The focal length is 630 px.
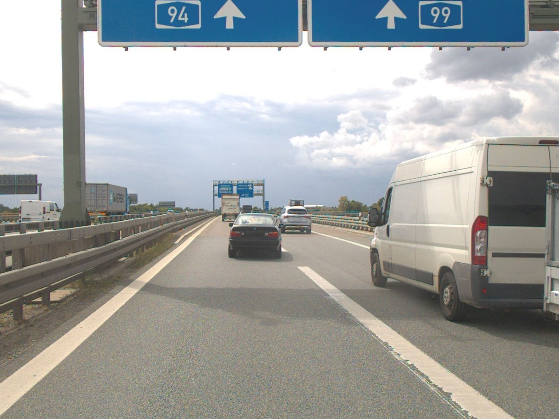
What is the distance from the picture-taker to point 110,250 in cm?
1277

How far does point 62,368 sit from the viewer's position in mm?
5898

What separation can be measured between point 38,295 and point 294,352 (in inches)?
174

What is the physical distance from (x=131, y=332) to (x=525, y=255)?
483 cm

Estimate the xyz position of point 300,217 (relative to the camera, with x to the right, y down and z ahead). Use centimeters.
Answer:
(123, 48, 3766)

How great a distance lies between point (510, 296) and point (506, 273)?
0.89 feet

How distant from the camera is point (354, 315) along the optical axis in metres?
9.20

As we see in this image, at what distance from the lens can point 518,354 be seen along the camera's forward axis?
6.92 metres

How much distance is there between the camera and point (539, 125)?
6.95 m

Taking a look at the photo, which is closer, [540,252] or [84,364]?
[84,364]

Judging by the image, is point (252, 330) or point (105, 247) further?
point (105, 247)

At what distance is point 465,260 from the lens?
844cm

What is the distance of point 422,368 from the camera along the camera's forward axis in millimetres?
6118

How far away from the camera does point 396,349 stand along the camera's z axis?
276 inches

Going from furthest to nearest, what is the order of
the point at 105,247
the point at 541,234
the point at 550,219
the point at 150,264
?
the point at 150,264
the point at 105,247
the point at 541,234
the point at 550,219

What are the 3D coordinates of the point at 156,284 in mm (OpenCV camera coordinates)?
(-2467, 1438, 12487)

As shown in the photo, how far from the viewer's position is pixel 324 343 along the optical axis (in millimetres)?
7263

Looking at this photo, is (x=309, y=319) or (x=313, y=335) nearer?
(x=313, y=335)

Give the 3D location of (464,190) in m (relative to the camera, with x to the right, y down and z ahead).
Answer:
(2.50, -0.24, 8.60)

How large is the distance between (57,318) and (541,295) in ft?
20.9

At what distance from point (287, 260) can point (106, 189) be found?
49731mm

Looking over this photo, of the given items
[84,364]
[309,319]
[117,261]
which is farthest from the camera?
[117,261]

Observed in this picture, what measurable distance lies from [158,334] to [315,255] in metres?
13.7
